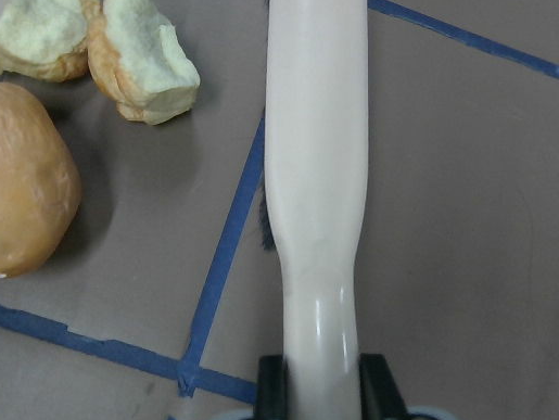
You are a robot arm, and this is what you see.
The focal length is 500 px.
How far away does point (x=408, y=360) sit from the point where this was shot?
A. 6.1 centimetres
B. 2.9 centimetres
C. 12.9 centimetres
D. 27.2 centimetres
D
Estimate the camera's range to point (x=230, y=213).
A. 7.2 centimetres
B. 53.2 centimetres
C. 27.3 centimetres
D. 14.0 centimetres
C
What is the Euclidean distance between point (x=203, y=59) and point (x=230, y=213)?
A. 9.1 centimetres
B. 4.6 centimetres
C. 18.1 centimetres
A
How far away from the viewer does point (x=444, y=71) sit?
A. 43.6 centimetres
B. 31.0 centimetres
B
What distance is point (x=295, y=41) from the camera at?
A. 17.7 centimetres
B. 29.4 centimetres
A
How much farther into the scene does point (x=203, y=59) lie than point (x=30, y=51)?
A. 4.0 centimetres
B. 2.8 centimetres
A
Tell me how far into the scene point (x=545, y=295) sits, measured from the camera.
A. 14.0 centimetres
B. 29.1 centimetres
B
How far apart, point to point, are point (x=444, y=71) and point (x=30, y=51)?
A. 23.2 centimetres
B. 34.2 centimetres
C. 15.8 centimetres
A
